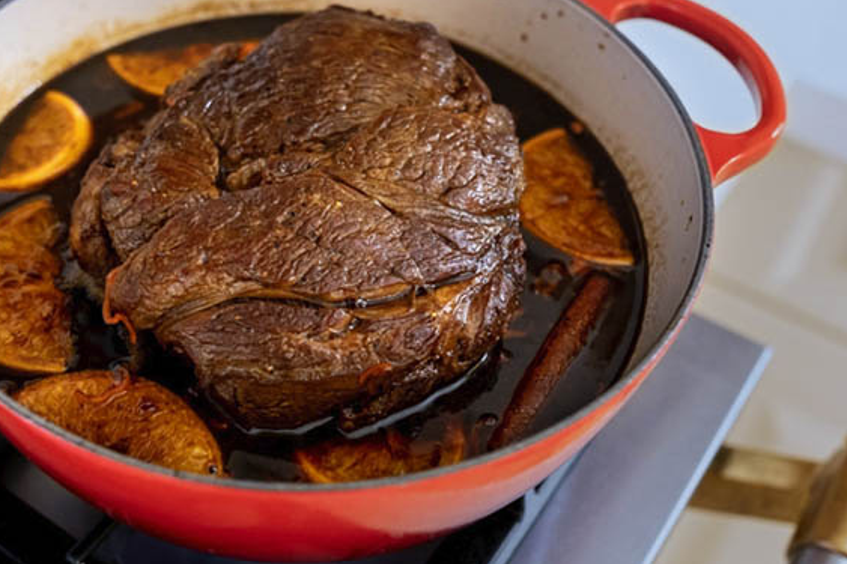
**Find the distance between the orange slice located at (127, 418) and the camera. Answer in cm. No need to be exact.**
about 58 centimetres

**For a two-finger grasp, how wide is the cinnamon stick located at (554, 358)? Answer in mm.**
about 12 millimetres

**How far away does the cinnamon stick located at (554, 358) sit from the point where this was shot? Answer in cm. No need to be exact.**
about 60 centimetres

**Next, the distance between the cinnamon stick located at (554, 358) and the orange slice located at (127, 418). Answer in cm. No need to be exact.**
about 15 centimetres

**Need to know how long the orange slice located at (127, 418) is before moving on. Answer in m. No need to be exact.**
about 0.07 metres

